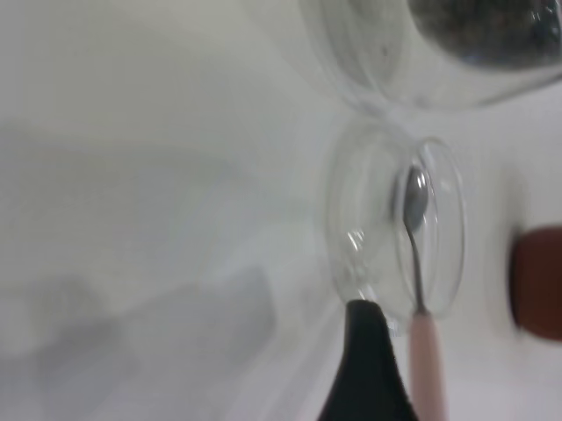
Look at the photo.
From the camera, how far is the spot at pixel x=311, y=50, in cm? 19.6
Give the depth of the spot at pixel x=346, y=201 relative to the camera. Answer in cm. 21.3
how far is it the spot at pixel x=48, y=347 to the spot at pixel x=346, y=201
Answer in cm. 12.8
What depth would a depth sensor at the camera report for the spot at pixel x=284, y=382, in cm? 17.8
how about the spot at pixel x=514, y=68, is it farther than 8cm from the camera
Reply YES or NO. YES.
